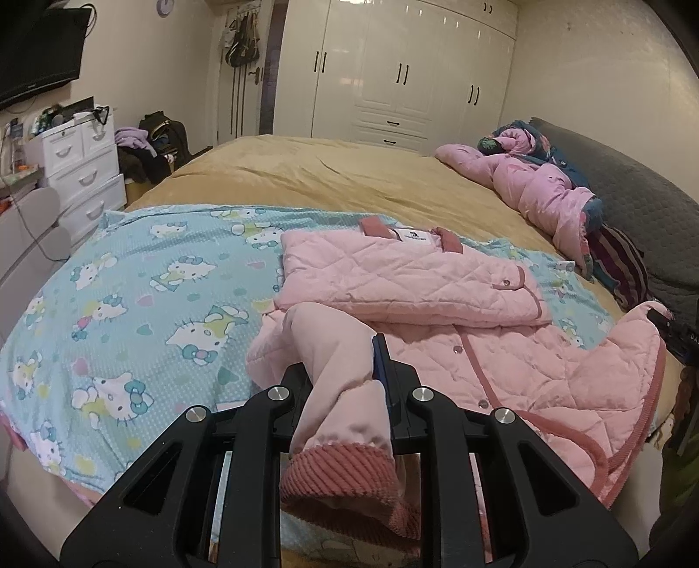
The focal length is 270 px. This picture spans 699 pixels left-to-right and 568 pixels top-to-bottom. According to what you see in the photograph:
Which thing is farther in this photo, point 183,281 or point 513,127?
point 513,127

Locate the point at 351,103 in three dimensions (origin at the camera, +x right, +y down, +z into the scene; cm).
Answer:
(2.3, -169.5, 221.0)

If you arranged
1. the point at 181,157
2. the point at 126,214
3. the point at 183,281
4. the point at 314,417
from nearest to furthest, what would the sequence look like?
the point at 314,417 → the point at 183,281 → the point at 126,214 → the point at 181,157

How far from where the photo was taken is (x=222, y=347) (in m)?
0.317

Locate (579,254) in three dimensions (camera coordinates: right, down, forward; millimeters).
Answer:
(799, -84, 678)

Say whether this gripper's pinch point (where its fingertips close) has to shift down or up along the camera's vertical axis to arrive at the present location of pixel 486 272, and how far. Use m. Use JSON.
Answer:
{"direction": "up", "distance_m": 0.047}

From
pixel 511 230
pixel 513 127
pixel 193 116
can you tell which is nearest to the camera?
pixel 511 230

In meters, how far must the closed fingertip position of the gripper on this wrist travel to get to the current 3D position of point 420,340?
0.260

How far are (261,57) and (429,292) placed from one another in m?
2.939

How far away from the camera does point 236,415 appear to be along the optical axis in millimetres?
69

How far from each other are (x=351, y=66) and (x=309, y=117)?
676mm

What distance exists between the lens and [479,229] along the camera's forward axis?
2.563 feet

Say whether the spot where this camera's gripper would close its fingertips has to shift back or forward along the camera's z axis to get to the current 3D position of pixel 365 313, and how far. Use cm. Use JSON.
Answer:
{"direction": "forward", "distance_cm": 22.4}

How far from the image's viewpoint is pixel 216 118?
2.584 metres

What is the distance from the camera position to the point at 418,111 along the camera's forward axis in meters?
2.276

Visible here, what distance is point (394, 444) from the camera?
61 mm

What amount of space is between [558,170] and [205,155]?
1.628 meters

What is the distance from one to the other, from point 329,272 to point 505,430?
0.353 m

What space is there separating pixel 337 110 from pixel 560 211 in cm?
222.2

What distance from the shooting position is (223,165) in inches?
36.20

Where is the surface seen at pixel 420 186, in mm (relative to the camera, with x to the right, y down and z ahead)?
(289, -376, 1030)

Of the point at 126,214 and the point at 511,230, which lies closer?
the point at 126,214

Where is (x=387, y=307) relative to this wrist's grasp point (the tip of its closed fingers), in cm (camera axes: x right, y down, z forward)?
(5.1, 0.3, 22.0)

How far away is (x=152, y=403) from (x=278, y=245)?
38.4 centimetres

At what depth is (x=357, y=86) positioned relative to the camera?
2.102m

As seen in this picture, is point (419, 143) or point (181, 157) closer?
point (181, 157)

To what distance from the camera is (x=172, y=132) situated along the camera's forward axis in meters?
1.564
